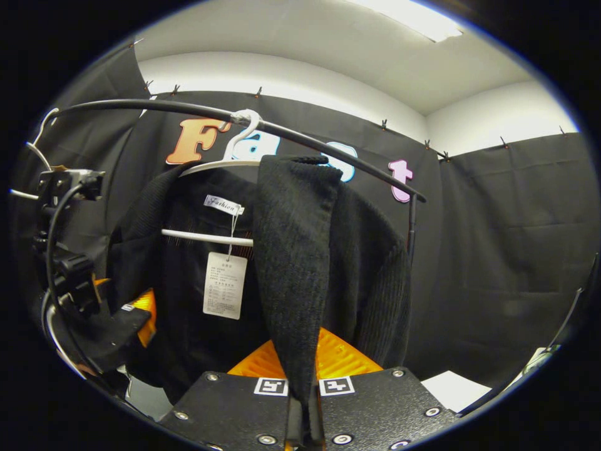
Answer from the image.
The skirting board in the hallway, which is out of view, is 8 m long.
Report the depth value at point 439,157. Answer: Its depth is about 1.215 m.
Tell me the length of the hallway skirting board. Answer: The hallway skirting board is 8 m long.
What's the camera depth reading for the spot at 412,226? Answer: Estimated at 0.452 m.
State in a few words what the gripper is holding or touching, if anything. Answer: The end of a dark sleeve
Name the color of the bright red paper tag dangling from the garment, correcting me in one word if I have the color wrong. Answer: White
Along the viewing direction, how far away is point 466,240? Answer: Its depth is about 0.911 m.
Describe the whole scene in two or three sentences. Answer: A dark garment hangs on a white hanger from a black rail, with a gripper with orange fingers in front of it. Colorful letters are fixed to black curtains behind it, and the white walls and a ceiling light show above. Another piece of black equipment with cables is at the left.
